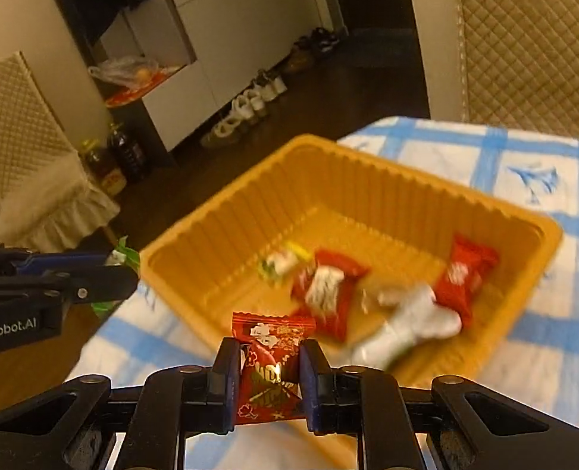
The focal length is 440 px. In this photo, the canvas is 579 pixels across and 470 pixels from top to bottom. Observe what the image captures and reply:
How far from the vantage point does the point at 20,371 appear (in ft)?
4.756

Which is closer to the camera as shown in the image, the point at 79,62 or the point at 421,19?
the point at 421,19

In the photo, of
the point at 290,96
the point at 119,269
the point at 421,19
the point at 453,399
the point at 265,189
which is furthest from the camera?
the point at 290,96

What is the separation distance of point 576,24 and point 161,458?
108.7cm

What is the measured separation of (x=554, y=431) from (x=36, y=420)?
97mm

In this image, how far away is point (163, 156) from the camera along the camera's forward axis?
2.140 m

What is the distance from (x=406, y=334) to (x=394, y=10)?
298.1 centimetres

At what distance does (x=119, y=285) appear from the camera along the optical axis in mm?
223

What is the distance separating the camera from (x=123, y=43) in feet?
6.796

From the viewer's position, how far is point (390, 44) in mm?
2696

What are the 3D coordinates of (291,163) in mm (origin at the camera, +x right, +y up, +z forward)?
(3, 69, 428)

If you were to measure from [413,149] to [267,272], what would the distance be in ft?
0.734

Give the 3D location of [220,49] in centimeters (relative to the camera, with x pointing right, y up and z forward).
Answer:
(-36.2, 99.8, 222.2)

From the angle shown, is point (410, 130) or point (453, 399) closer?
point (453, 399)

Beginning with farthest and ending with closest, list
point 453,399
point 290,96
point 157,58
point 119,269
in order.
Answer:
point 290,96, point 157,58, point 119,269, point 453,399

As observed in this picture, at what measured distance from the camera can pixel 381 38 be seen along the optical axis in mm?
2796

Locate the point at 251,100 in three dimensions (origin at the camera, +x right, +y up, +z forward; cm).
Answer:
(-20.1, 72.8, 232.5)

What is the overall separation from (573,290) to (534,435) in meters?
0.296

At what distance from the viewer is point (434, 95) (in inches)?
52.61

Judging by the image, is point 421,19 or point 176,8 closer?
point 421,19

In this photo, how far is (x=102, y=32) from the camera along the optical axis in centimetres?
188.1

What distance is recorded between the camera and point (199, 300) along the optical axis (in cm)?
39.2

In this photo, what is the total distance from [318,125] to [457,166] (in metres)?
1.757
